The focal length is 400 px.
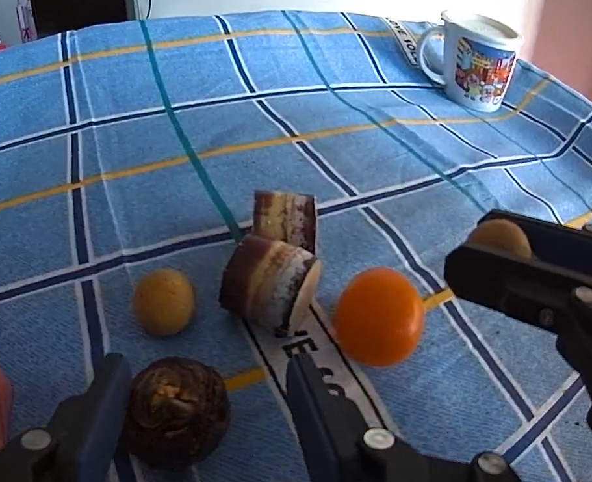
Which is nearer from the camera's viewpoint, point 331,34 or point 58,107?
point 58,107

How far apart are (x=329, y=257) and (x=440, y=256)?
0.064 metres

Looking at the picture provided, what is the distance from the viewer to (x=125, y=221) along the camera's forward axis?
0.640 ft

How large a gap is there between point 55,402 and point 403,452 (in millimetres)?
119

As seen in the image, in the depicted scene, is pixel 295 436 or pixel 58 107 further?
pixel 58 107

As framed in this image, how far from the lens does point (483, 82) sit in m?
0.378

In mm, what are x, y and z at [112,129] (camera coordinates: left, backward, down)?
(135, -269, -86)

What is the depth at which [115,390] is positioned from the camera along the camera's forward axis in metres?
0.089

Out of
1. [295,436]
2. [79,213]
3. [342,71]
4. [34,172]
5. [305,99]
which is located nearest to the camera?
[295,436]

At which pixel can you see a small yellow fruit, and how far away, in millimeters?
(162, 303), 142 millimeters

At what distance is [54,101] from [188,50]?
5.12 inches

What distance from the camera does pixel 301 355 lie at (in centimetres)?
11.4

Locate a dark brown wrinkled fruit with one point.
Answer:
(175,412)

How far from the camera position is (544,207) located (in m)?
0.260

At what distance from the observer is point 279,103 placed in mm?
329

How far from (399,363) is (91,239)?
15.7cm

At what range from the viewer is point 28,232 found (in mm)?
180

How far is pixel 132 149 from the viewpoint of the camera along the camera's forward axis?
0.822 ft

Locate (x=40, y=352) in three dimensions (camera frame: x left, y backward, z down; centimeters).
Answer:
(10.2, -13.2, 4.6)
